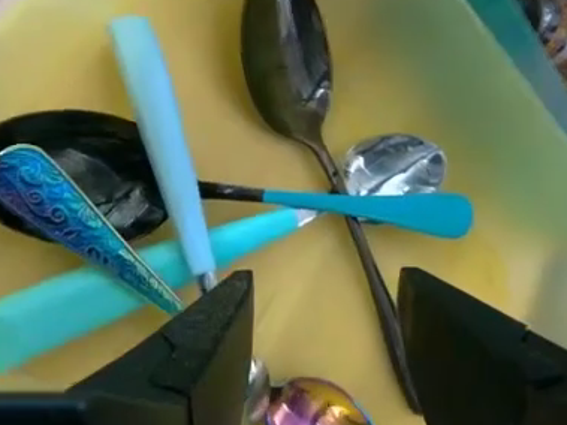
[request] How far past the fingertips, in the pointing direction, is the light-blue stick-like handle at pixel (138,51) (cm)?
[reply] 6.4 cm
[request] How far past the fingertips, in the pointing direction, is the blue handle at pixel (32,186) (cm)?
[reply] 2.9 cm
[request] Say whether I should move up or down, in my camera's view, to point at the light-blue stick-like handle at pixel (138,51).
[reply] Up
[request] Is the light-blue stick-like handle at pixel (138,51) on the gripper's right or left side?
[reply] Left
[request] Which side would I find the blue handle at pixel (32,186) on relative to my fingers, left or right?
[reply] Left
